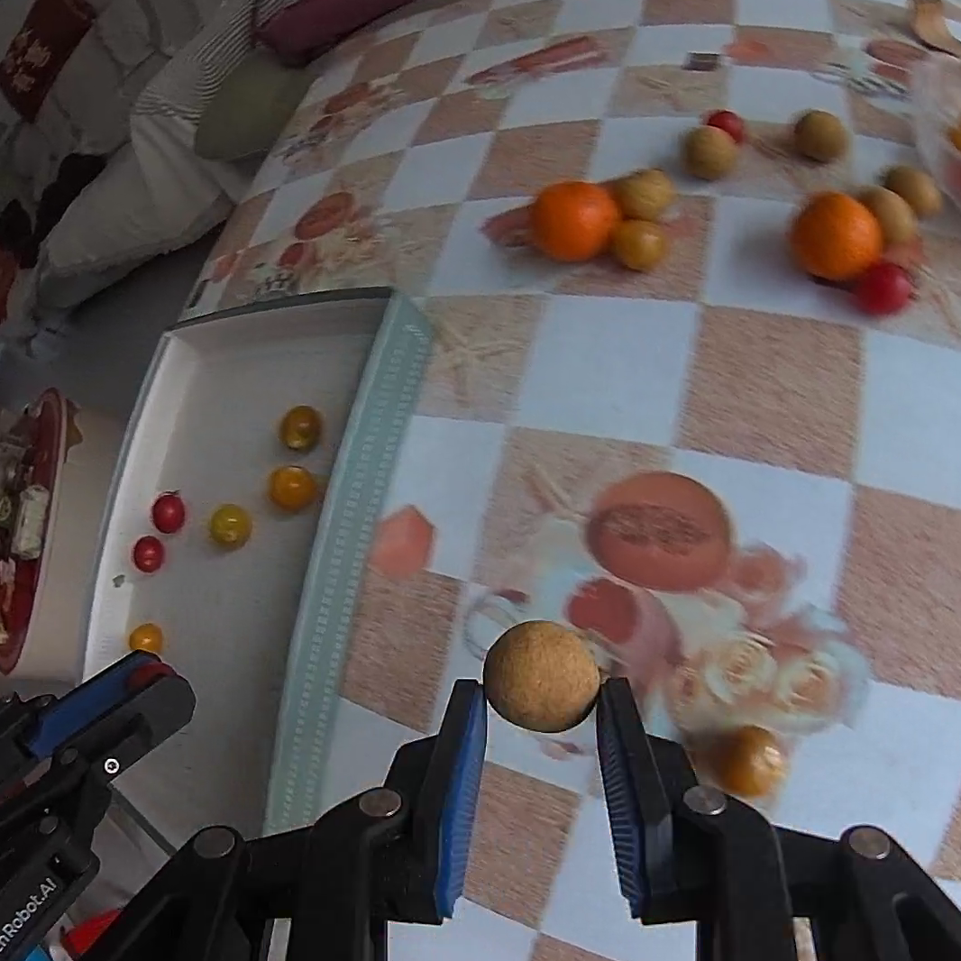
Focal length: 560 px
<question>If objects are stored in an array ordered by image column, with index 0 at the left, which gets the last index: the small brown fruit at (539,673) or the red tomato at (884,287)?
A: the red tomato B: the small brown fruit</question>
<answer>A</answer>
<question>If the camera focused exactly on the small brown fruit at (539,673), would the small orange fruit at (574,217) be blurred because it lies behind the focus or in front of the focus?
A: behind the focus B: in front of the focus</question>
<answer>A</answer>
<question>For which would a laser rangefinder at the camera measure a longer light flight time: the small orange fruit at (574,217) or the small brown fruit at (539,673)?
A: the small orange fruit B: the small brown fruit</question>
<answer>A</answer>
<question>If the red tomato at (884,287) were in the middle of the frame, which direction, right or left, would the camera turn to put the small brown fruit at (539,673) there instead?
A: left B: right</question>
<answer>A</answer>
<question>With a dark bar growing down from the image's top, would the small orange fruit at (574,217) stay uncovered longer than the small brown fruit at (539,673)?
A: no B: yes</question>
<answer>A</answer>
